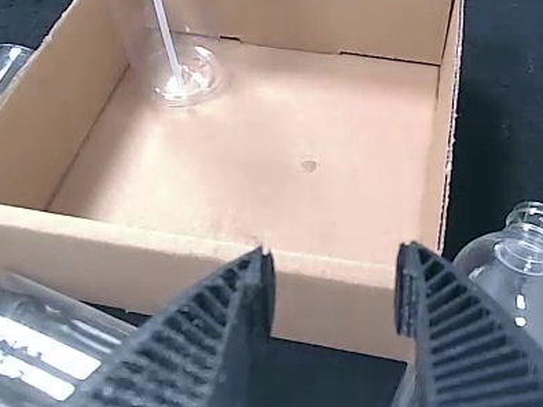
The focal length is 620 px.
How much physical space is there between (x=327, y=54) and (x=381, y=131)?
5.4 cm

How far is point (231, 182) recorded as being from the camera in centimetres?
26.0

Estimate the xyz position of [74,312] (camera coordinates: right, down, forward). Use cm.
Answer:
(-6.4, 3.5, 21.6)

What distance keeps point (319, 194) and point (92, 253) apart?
0.091 m

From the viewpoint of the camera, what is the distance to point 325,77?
0.285 meters

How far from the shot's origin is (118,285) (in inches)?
8.57

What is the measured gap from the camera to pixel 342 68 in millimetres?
287

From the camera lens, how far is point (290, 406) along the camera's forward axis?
0.209m

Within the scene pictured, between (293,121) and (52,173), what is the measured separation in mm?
101

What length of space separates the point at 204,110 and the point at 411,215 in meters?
0.105

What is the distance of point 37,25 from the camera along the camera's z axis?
12.85 inches

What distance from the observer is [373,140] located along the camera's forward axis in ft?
0.861

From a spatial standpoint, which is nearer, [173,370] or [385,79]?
[173,370]

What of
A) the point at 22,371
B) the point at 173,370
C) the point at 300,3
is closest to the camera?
the point at 173,370

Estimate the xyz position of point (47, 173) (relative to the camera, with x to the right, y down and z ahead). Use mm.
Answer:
(-90, -12, 262)

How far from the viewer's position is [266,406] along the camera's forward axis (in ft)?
0.689

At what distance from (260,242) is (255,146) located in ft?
0.152

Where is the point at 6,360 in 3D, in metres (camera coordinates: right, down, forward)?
(-0.082, 0.049, 0.209)

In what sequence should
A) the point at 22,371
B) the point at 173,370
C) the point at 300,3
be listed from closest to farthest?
the point at 173,370 → the point at 22,371 → the point at 300,3

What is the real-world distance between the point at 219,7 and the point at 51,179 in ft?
0.353

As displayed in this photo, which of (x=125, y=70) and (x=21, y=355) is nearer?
(x=21, y=355)

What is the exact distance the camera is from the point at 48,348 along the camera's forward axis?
0.209 metres
